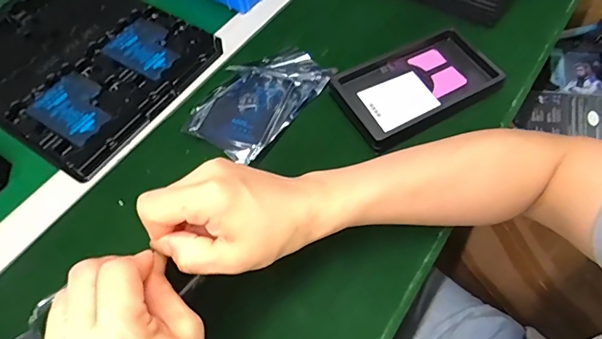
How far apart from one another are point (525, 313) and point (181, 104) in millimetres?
532

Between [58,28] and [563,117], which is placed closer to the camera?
[58,28]

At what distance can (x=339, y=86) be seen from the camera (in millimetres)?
428

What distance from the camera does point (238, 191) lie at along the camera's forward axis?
26.4 cm

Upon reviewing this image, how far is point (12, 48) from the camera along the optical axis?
0.522 m

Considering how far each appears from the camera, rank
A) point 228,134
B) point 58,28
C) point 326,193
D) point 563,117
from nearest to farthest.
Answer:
point 326,193, point 228,134, point 58,28, point 563,117

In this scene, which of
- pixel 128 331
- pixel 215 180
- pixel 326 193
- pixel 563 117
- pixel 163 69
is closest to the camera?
pixel 128 331

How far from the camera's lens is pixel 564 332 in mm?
522

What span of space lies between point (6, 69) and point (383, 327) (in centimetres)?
48.3

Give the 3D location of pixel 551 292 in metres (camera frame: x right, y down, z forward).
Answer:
(0.321, 0.158, 0.523)

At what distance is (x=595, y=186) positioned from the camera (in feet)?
0.971

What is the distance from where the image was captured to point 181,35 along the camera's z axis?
1.695 ft

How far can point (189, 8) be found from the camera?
0.589 m

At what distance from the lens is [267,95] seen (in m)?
0.446

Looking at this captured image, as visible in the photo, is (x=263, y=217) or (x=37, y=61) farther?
(x=37, y=61)

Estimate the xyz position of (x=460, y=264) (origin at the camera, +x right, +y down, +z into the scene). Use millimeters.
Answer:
(274, 162, 714)

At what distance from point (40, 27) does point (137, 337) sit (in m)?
0.470

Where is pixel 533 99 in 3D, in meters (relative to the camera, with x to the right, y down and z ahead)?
(0.395, -0.119, 0.695)

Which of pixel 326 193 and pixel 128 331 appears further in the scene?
pixel 326 193

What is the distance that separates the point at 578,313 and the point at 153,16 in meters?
0.640

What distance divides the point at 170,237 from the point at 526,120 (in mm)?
640

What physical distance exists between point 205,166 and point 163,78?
0.794 ft

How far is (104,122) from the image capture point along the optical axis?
1.472 feet
